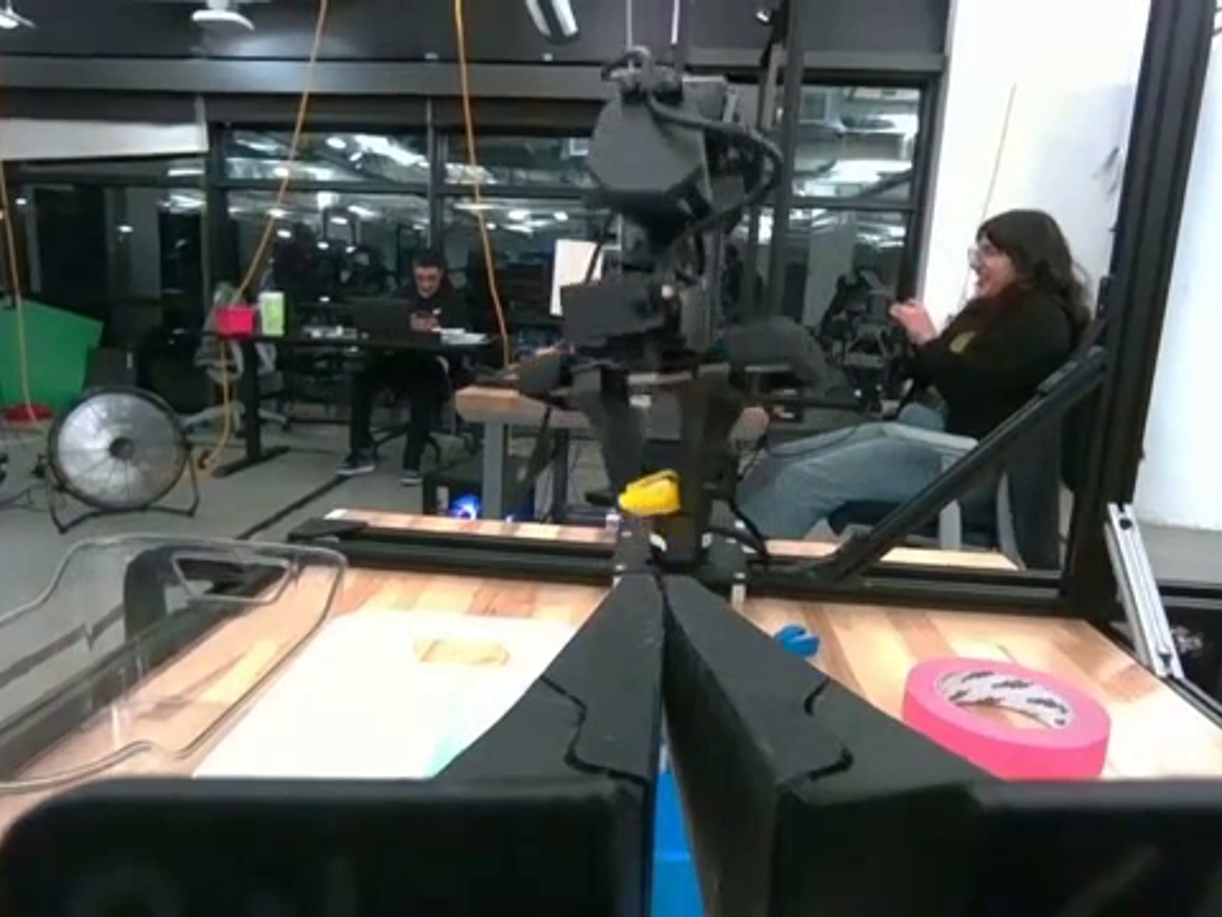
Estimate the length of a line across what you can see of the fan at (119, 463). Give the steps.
Physical span ~ 52.1 cm
Edge pixels: (111, 389), (125, 510)
Span in the image = sqrt((125 - 111)**2 + (510 - 389)**2) = 122 px
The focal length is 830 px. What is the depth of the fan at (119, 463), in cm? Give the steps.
Depth = focal length * physical span / span in the image = 830 * 52.1 / 122 = 354.5 cm
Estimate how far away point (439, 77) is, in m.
4.339
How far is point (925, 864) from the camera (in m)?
0.041
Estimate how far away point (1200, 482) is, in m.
3.541
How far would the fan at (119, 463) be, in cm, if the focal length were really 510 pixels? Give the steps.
Depth = focal length * physical span / span in the image = 510 * 52.1 / 122 = 217.8 cm
